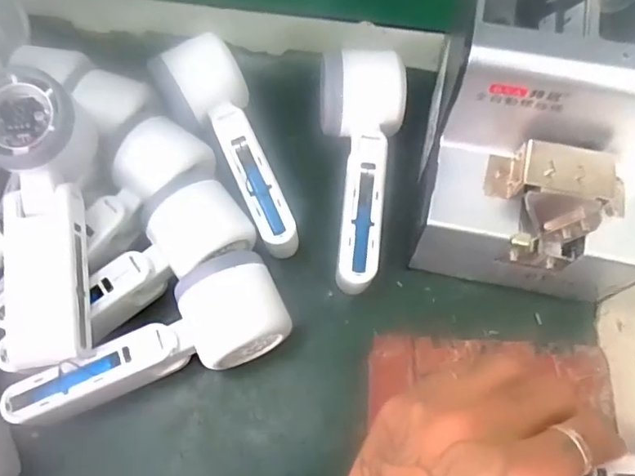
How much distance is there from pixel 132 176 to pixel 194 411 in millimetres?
153

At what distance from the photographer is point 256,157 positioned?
356mm

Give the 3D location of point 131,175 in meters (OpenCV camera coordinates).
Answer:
(-0.119, -0.040, 0.346)

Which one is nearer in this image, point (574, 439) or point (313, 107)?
point (574, 439)

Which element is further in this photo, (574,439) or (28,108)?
(28,108)

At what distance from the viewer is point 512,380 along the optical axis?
244 mm

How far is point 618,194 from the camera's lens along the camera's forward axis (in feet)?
0.973

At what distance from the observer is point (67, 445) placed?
0.321 meters

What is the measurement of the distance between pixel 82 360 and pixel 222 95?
0.639 ft

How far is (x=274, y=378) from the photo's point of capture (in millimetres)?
346

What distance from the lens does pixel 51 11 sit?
43.8 centimetres

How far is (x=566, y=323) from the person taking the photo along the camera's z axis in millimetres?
352

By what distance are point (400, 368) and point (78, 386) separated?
182 millimetres

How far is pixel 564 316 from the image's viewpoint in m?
0.354

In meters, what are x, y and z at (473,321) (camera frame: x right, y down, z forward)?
(0.101, 0.054, 0.355)

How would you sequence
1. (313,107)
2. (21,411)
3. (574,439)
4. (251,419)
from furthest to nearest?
1. (313,107)
2. (251,419)
3. (21,411)
4. (574,439)

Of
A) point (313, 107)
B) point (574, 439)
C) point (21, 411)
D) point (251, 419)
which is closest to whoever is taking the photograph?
point (574, 439)

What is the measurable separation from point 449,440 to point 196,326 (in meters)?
0.158

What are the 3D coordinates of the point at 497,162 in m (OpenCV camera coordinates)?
(0.099, -0.042, 0.305)

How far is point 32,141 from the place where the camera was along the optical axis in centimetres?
30.6

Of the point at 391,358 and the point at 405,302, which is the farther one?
the point at 405,302

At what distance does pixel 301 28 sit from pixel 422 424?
0.331 m

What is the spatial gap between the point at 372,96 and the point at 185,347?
0.200 m
